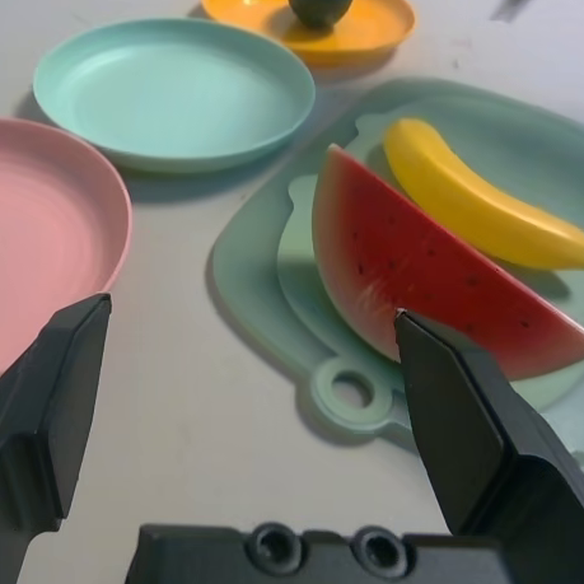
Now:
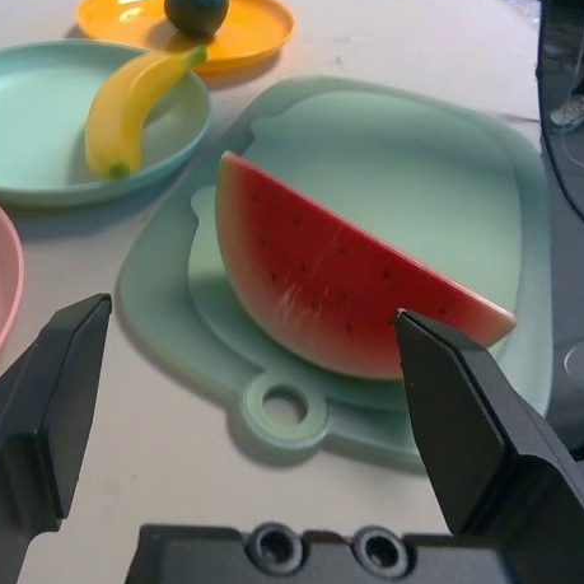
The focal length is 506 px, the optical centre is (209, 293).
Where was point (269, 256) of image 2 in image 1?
[359, 248]
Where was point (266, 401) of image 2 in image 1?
[335, 383]
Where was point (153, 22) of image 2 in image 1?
[274, 7]
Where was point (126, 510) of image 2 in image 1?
[194, 455]
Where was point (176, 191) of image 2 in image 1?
[275, 175]
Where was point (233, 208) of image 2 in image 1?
[332, 198]
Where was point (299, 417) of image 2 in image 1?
[364, 403]
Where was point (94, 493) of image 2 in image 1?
[168, 434]
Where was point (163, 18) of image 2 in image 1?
[285, 4]
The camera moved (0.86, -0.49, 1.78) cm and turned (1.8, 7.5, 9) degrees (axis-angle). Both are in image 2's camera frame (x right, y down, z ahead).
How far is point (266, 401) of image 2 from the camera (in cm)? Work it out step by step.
Match in image 1: (335, 383)
Lens distortion: small
With the camera's turn undone = (335, 383) rotated by (-1.8, -7.5, -9) degrees = (281, 382)
Parallax in y = 382 − 401 = -19 px
Pixels from centre = 382 − 293 = 89 px
Depth = (focal length × move down − pixels from centre × move ahead) / parallax = (506 × (-0.49) − 89 × 1.78) / (-19) = (-247.94 − 158.42) / (-19) = -406.36 / (-19) = 21.4 cm
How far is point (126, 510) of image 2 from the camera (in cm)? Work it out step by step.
Match in image 1: (194, 455)
Lens distortion: small
With the camera's turn undone = (194, 455) rotated by (-1.8, -7.5, -9) degrees = (154, 480)
Parallax in y = 480 − 510 = -30 px
Pixels from centre = 480 − 293 = 187 px
Depth = (focal length × move down − pixels from centre × move ahead) / parallax = (506 × (-0.49) − 187 × 1.78) / (-30) = (-247.94 − 332.86) / (-30) = -580.8 / (-30) = 19.4 cm
